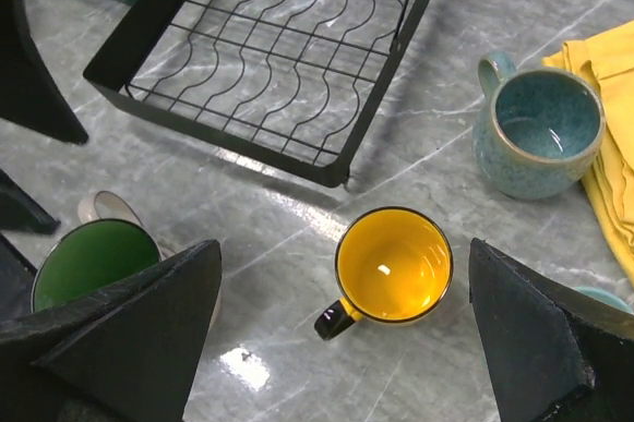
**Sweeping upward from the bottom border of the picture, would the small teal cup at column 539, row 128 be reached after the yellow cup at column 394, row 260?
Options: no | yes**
yes

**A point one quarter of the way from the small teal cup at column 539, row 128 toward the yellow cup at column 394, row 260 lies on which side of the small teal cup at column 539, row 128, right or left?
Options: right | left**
left

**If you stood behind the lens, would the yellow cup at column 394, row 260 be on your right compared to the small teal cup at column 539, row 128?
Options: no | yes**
no

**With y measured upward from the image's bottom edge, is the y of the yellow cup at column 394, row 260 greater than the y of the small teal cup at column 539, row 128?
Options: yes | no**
no

